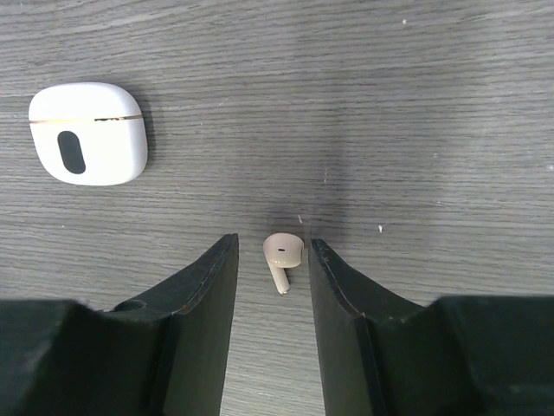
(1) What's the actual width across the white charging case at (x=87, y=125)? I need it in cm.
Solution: 4.9 cm
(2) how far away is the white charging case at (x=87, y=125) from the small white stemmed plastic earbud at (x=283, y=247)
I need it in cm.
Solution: 9.6 cm
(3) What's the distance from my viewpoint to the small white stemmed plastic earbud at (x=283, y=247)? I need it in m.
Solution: 0.146 m
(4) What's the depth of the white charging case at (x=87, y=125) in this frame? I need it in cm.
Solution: 13.9 cm
